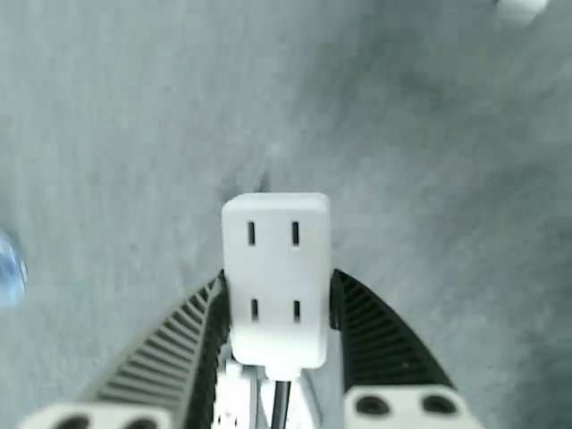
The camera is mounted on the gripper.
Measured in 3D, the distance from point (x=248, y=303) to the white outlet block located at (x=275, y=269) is 14mm.
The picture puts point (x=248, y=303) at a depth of 122mm.
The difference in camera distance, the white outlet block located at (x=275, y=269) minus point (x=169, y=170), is -166mm.
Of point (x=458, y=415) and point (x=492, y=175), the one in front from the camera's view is point (x=458, y=415).
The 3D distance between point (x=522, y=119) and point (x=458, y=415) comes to 200mm.
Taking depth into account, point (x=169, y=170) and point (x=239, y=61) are 89mm apart.
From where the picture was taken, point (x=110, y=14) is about 267mm away.
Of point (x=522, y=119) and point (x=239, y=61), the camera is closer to point (x=522, y=119).
